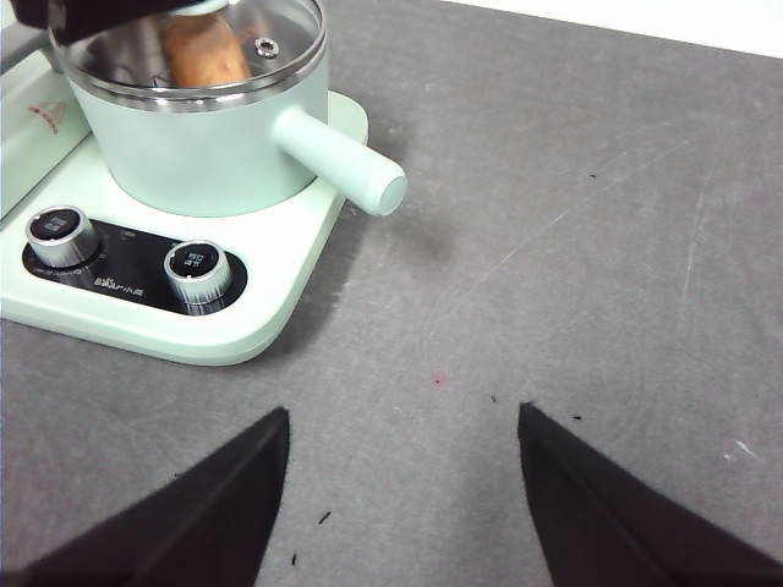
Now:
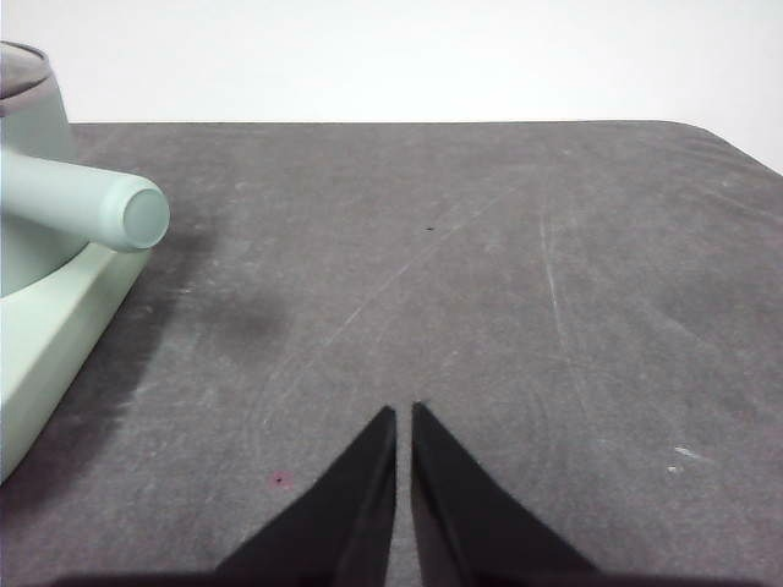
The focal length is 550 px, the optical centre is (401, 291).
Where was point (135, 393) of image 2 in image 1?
[344, 286]
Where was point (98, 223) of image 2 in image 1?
[363, 196]
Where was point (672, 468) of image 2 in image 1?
[727, 456]
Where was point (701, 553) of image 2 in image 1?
[722, 521]
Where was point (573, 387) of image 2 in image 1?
[673, 368]
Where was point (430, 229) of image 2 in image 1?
[593, 176]
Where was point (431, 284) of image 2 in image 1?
[580, 239]
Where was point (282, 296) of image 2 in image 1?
[454, 223]
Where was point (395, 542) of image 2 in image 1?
[510, 449]
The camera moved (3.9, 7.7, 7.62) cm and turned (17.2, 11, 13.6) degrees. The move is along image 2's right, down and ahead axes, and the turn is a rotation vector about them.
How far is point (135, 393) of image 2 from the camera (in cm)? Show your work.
In image 1: (344, 286)
Lens distortion: small
With the camera's turn undone = (344, 286) rotated by (-17.2, -11, -13.6) degrees = (250, 487)
Disparity in x = 250 - 135 = 115 px
Pixels from centre = 250 - 401 = -151 px
Depth = (focal length * move right - pixels from centre * move ahead) / disparity = (550 * 3.9 - (-151) * 7.62) / 115 = (2145 - (-1150.62)) / 115 = 3295.62 / 115 = 28.7 cm
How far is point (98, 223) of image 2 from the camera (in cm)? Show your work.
In image 1: (363, 196)
Lens distortion: small
With the camera's turn undone = (363, 196) rotated by (-17.2, -11, -13.6) degrees = (252, 386)
Disparity in y = 386 - 223 = 163 px
Pixels from centre = 386 - 291 = 95 px
Depth = (focal length * move down - pixels from centre * move ahead) / disparity = (550 * 7.7 - 95 * 7.62) / 163 = (4235 - 723.9) / 163 = 3511.1 / 163 = 21.5 cm
